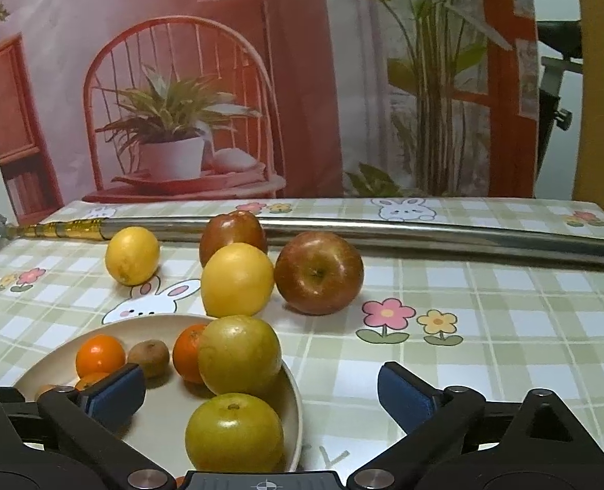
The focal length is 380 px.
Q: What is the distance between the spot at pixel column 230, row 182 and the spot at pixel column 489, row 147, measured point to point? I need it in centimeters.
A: 52.8 centimeters
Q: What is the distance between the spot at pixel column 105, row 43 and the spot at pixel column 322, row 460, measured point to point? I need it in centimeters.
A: 82.5 centimeters
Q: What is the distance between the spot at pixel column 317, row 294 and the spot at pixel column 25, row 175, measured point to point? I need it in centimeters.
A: 91.9 centimeters
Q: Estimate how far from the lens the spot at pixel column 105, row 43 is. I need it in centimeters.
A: 64.8 centimeters
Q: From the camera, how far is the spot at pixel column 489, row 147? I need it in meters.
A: 0.675 meters
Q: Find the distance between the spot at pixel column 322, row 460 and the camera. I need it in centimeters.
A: 18.7 centimeters
